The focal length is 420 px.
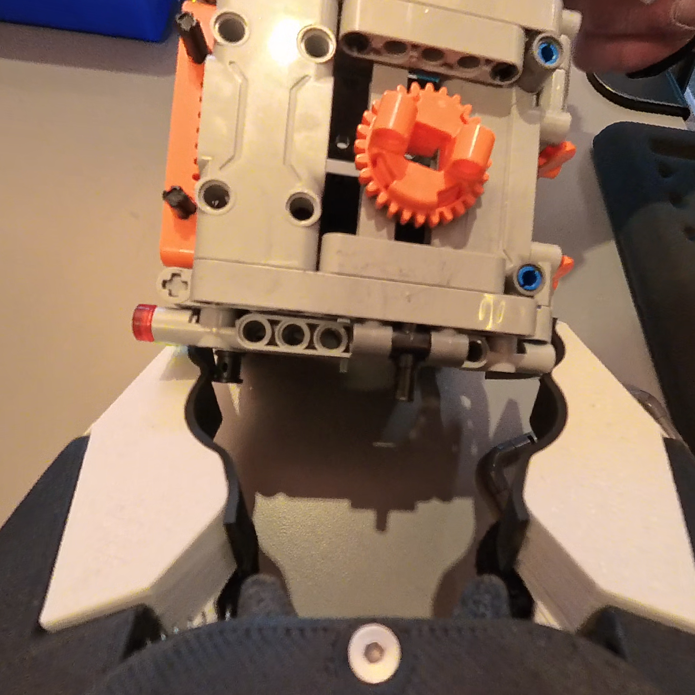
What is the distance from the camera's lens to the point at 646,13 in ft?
0.50

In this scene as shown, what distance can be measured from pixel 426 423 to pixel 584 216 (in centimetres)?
15.9

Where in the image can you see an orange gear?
(424, 154)

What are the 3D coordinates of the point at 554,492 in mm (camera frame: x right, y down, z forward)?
(36, 25, 70)

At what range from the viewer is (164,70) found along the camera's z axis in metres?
0.25

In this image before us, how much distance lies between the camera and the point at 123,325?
7.15 inches

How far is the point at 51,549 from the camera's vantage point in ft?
0.22

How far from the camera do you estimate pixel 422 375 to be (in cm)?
18.1

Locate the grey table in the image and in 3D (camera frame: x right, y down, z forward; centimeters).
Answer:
(9, 209), at (-14.8, -6.1, 20.3)

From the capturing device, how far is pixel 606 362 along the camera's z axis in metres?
0.19

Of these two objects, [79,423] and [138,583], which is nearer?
[138,583]

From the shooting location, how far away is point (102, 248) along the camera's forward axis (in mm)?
198

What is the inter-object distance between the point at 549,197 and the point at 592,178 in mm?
38

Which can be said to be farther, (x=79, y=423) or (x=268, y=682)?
(x=79, y=423)

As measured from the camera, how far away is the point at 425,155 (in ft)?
0.30

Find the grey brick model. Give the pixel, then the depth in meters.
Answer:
(363, 139), 0.084 meters

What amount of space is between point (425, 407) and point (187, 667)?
0.451 ft

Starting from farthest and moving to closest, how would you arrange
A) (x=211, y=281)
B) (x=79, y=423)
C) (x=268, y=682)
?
1. (x=79, y=423)
2. (x=211, y=281)
3. (x=268, y=682)

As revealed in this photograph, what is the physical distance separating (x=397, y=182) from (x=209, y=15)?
0.06 meters

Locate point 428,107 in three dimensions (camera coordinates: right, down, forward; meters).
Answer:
(0.016, -0.047, 0.083)
